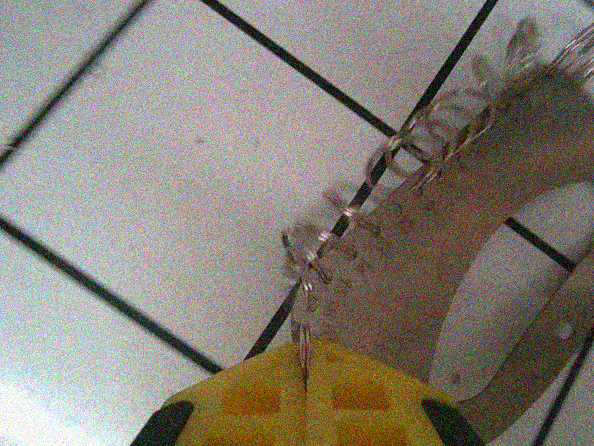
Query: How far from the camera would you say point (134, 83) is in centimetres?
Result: Around 12.1 cm.
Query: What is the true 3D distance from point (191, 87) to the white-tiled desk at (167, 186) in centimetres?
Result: Roughly 3.5 cm in a straight line.
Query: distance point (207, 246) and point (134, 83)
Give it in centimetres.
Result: Best guess: 6.0 cm.
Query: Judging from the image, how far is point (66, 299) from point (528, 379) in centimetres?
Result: approx 15.6 cm
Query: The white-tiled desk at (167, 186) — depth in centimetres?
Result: I'd estimate 11.9 cm.
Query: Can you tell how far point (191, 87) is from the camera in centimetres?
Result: Its depth is about 12.4 cm.
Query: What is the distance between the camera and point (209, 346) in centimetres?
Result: It's about 11.5 cm away.
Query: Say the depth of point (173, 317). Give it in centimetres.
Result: 11.5 cm from the camera.
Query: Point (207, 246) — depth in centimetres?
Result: Roughly 11.9 cm from the viewpoint.
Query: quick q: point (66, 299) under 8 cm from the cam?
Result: Nope.
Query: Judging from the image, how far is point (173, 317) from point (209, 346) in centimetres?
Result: About 1.5 cm.
